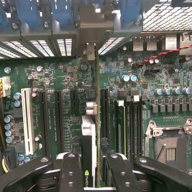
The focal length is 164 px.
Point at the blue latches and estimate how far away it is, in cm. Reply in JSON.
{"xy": [26, 9], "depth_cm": 9.1}
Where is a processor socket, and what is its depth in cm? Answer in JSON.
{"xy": [171, 145], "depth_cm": 23.2}
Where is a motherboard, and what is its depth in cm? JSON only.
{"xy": [55, 75], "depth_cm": 21.8}
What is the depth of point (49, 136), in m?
0.22
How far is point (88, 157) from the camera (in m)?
0.13
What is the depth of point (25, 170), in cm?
8.9
